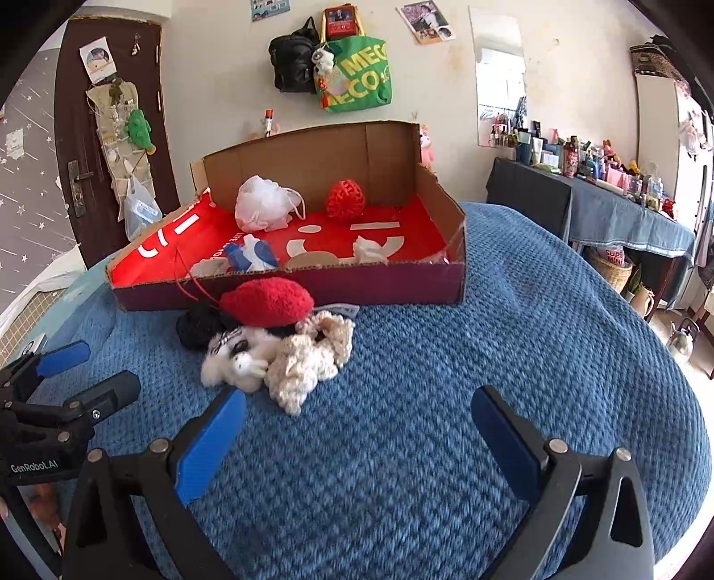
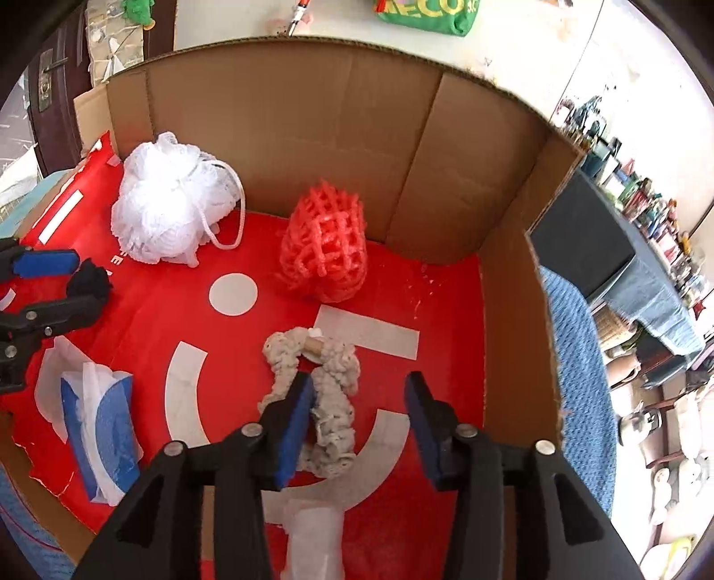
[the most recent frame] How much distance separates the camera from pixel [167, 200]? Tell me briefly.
Looks like 125mm.

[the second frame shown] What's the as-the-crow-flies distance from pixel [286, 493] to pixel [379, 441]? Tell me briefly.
~56mm

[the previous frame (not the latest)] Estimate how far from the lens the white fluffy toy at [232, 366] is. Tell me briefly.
I'd say 151mm.

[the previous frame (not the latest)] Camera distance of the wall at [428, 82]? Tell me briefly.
It's roughly 949mm from the lens.

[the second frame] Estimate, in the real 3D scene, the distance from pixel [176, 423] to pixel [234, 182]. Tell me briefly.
Approximately 157mm.

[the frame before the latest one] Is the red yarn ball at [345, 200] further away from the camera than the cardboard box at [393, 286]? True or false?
True.

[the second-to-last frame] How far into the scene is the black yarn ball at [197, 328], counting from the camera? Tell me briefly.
That's 177mm.

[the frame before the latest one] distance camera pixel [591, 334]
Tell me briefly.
Looks like 156mm.

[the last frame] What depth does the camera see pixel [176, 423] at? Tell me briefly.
Depth: 110mm.

